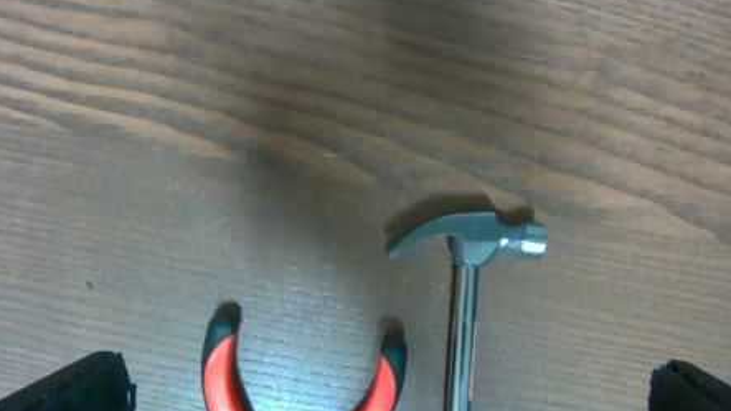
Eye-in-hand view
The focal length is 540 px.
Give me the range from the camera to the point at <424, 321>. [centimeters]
23.3
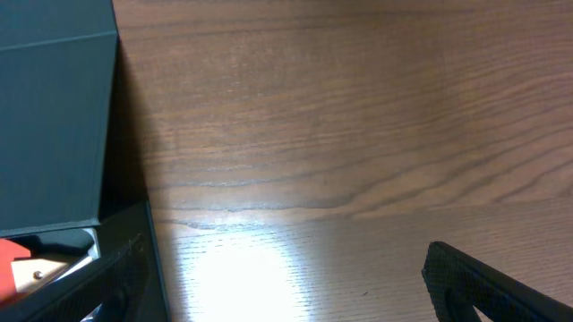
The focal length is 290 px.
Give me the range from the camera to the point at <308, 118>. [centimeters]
28.9
